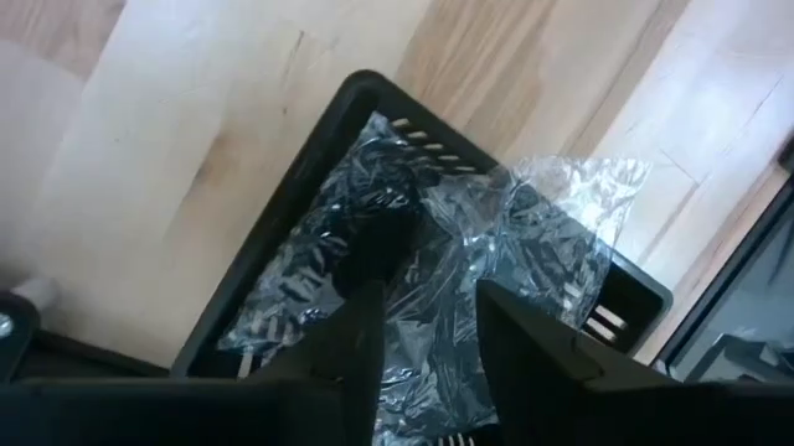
1. how far do I still have to push forward to be even with the black tray located at (635,297)
No need to be exact.
About 5 centimeters
2. Which way is the black tray located at (635,297), left or right of the gripper jaws?
Right
